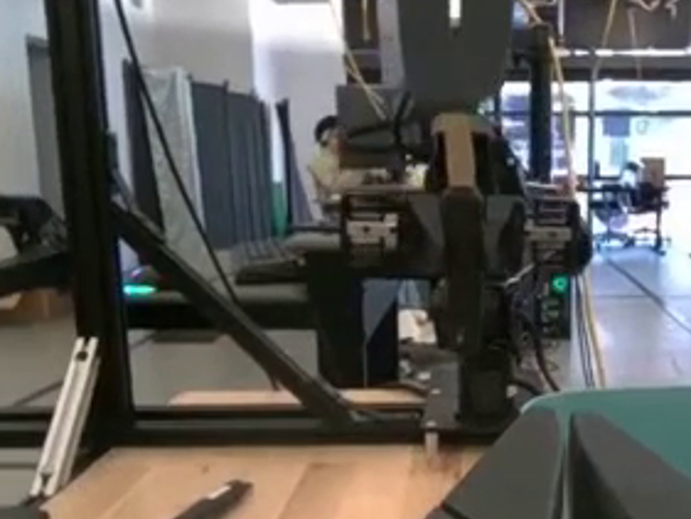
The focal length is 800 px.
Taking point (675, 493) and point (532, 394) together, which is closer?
point (675, 493)

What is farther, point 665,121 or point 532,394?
point 665,121

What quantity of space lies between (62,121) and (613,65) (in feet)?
15.997

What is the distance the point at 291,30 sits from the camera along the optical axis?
5.662m

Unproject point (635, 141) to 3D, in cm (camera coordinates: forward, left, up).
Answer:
(505.8, -190.4, 78.3)

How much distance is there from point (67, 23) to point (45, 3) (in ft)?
0.076

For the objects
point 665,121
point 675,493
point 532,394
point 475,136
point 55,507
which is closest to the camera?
point 675,493

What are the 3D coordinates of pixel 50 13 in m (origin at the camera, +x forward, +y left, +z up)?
(0.760, 0.247, 0.210)

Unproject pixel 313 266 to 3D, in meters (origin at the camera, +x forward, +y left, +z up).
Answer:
(1.253, 0.043, -0.013)

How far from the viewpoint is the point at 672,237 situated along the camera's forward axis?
5.054 m

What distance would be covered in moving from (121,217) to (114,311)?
89 millimetres

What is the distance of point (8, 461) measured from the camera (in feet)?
2.768

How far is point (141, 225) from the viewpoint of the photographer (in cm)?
78.6

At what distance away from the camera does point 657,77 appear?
5.001 meters

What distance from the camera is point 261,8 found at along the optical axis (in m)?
5.663

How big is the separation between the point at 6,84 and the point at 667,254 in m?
4.421

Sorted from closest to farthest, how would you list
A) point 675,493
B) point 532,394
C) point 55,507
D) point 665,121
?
1. point 675,493
2. point 55,507
3. point 532,394
4. point 665,121

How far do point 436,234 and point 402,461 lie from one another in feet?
0.789

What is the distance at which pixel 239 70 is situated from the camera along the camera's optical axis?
5.663m

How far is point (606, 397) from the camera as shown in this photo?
48.2cm

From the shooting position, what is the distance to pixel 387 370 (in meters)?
1.433

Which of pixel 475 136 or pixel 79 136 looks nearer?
pixel 475 136

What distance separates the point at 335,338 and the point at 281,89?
462.7cm
